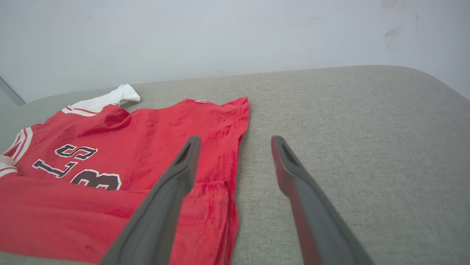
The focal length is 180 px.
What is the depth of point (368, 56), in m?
0.505
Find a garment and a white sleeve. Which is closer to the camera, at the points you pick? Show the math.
Garment: pixel (98, 147), depth ~ 26.1 cm
White sleeve: pixel (123, 95), depth ~ 37.1 cm
Compare the depths: 26.1 < 37.1
Closer to the camera: garment
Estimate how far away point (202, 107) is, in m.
0.277
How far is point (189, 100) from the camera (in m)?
0.288
